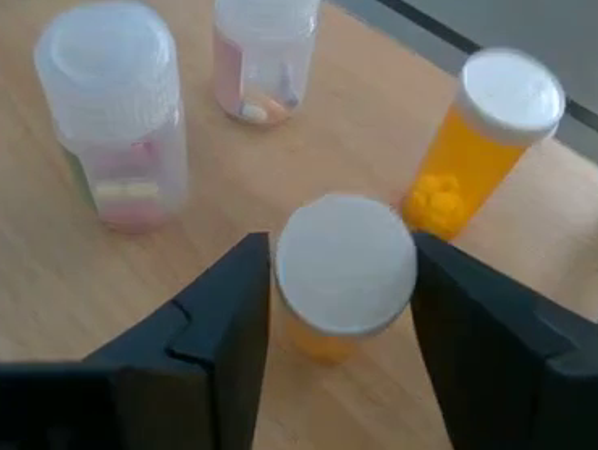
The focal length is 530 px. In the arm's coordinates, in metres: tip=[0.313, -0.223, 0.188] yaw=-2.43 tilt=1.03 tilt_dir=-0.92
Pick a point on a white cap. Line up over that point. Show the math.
White cap: pixel (345, 248)
Where the gripper would land: (347, 251)
Gap right in the picture ≈ -0.004 m
Gap up in the picture ≈ -0.006 m
Picture right, in the arm's axes = (cos(yaw), sin(yaw)) = (cos(-2.43), sin(-2.43)) = (-0.757, -0.653)
Picture up, in the arm's axes = (-sin(yaw), cos(yaw)) = (0.653, -0.757)
Move = gap right · picture right + gap up · picture up = -0.004 · (-0.757, -0.653) + (-0.006) · (0.653, -0.757) = (-0.001, 0.007) m
New position = tip + move = (0.313, -0.223) + (-0.001, 0.007) = (0.312, -0.216) m
Length of the move = √((-0.001)² + 0.007²) = 0.007 m
Lined up already (within 0.02 m)? 0.007 < 0.02, so yes
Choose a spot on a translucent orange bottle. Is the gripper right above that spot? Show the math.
Translucent orange bottle: pixel (503, 115)
Where the gripper would land: (347, 251)
Gap right in the picture ≈ 0.038 m
Gap up in the picture ≈ 0.033 m
Picture right, in the arm's axes = (cos(yaw), sin(yaw)) = (cos(-2.43), sin(-2.43)) = (-0.757, -0.653)
Picture up, in the arm's axes = (-sin(yaw), cos(yaw)) = (0.653, -0.757)
Move = gap right · picture right + gap up · picture up = 0.038 · (-0.757, -0.653) + 0.033 · (0.653, -0.757) = (-0.007, -0.050) m
New position = tip + move = (0.313, -0.223) + (-0.007, -0.050) = (0.306, -0.273) m
Length of the move = √((-0.007)² + (-0.050)²) = 0.050 m
Lined up (within 0.02 m)? 0.050 ≥ 0.02, so no
